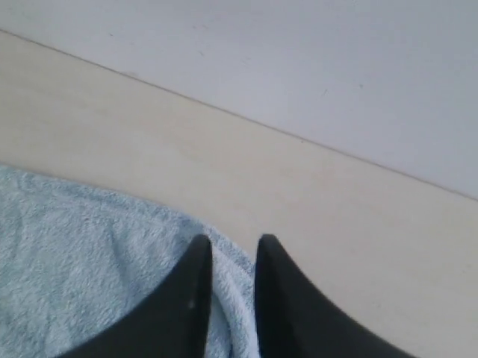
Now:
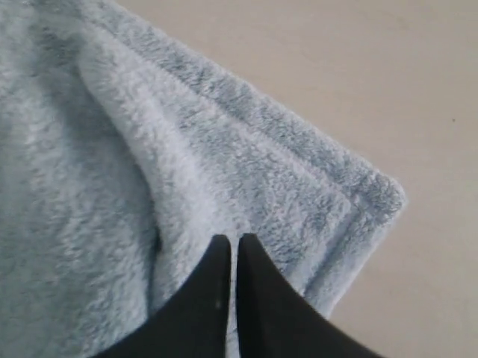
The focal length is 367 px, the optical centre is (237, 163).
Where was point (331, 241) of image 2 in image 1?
out of view
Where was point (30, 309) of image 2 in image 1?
out of view
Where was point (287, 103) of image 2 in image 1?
hidden
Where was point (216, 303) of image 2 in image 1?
on the gripper
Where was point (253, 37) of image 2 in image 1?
[293, 248]
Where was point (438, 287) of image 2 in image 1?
out of view
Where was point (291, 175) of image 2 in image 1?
hidden
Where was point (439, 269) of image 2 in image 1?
out of view
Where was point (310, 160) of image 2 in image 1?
hidden
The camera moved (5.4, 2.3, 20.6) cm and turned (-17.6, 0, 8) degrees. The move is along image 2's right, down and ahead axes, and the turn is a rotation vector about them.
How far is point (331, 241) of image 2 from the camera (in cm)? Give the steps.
In image 1: out of view, so can't triangulate
Depth ≈ 17.6 cm
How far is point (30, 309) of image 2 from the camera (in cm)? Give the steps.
In image 1: out of view, so can't triangulate
Depth ≈ 16.1 cm
